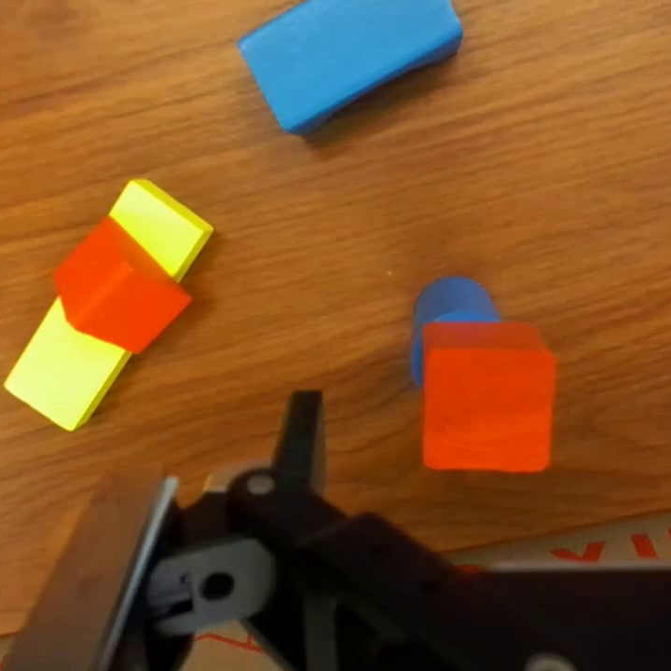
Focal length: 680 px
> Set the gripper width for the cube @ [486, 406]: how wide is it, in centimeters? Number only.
2.7
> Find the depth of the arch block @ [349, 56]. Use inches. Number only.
7.5
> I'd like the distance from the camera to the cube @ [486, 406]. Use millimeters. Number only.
141
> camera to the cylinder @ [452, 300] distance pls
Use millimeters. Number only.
195
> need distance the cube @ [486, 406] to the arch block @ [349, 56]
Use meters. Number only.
0.110
